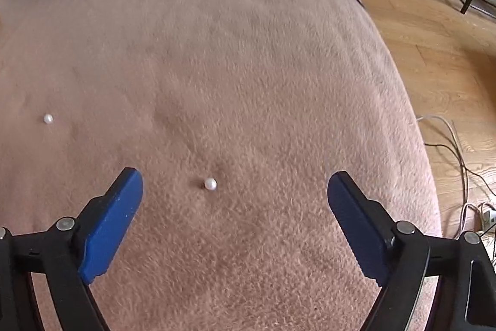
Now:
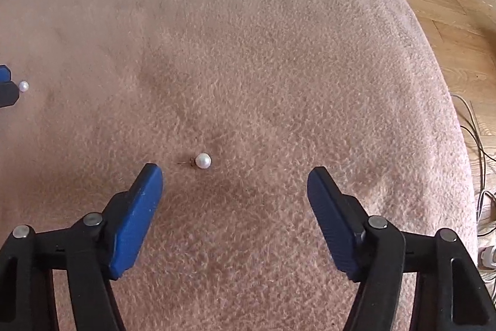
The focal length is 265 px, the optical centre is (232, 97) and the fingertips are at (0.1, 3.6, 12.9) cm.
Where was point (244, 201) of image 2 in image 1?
[243, 213]
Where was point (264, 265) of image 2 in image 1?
[259, 262]
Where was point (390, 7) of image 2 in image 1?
[366, 48]
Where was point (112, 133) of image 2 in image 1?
[135, 162]
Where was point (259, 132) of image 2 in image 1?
[253, 161]
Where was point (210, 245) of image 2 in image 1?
[217, 247]
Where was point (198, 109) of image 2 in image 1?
[205, 144]
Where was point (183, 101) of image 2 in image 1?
[192, 137]
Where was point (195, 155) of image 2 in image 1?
[203, 180]
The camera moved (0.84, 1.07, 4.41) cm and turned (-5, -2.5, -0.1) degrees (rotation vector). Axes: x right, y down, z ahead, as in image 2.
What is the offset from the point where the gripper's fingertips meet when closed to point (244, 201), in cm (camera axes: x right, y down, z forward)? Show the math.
Match in image 1: (243, 213)
Lens distortion: too large to triangulate
Depth ≈ 13.1 cm
Right of the camera ≈ 0.6 cm
Down from the camera ≈ 5.4 cm
From the fingertips = (right, down, depth) - fingertips = (0.6, 5.4, 13.1) - (0.1, 3.6, 12.9) = (0.5, 1.8, 0.2) cm
If I closed now, would that point be between the fingertips? maybe
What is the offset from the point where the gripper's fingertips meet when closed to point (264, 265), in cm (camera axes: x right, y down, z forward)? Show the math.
Match in image 1: (259, 262)
Lens distortion: too large to triangulate
Depth ≈ 11.1 cm
Right of the camera ≈ 1.6 cm
Down from the camera ≈ 8.3 cm
From the fingertips = (right, down, depth) - fingertips = (1.6, 8.3, 11.1) - (0.1, 3.6, 12.9) = (1.5, 4.7, -1.8) cm
If I closed now, would that point be between the fingertips? no
